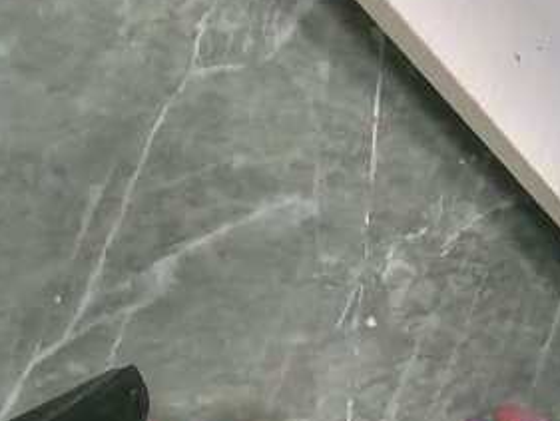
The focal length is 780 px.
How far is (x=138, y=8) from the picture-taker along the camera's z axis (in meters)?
0.369

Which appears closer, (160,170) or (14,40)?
(14,40)

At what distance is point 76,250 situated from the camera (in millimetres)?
338

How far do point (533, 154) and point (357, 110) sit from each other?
0.098m

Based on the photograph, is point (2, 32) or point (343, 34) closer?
point (2, 32)

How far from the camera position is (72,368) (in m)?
0.330

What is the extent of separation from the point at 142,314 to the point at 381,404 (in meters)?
0.144

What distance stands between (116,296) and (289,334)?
9.0cm

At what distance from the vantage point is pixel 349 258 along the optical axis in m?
0.415

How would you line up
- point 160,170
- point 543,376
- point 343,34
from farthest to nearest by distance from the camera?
point 543,376 → point 343,34 → point 160,170

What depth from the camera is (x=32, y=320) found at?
32.4cm

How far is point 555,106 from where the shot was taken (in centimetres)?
42.4

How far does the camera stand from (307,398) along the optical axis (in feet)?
1.277

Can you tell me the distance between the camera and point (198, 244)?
0.369 m

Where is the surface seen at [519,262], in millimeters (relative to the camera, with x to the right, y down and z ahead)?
(154, 33, 489)

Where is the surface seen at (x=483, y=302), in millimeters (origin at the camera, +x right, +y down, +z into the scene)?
(125, 56, 467)

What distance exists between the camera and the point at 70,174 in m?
0.342

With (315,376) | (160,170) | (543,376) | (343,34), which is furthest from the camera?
(543,376)

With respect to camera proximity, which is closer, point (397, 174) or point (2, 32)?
point (2, 32)

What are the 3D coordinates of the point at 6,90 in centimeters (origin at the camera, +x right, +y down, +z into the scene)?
(-10.7, -4.6, 33.3)

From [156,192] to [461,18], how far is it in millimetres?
171

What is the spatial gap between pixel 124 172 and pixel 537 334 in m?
0.288

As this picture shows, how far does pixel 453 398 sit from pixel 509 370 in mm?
52
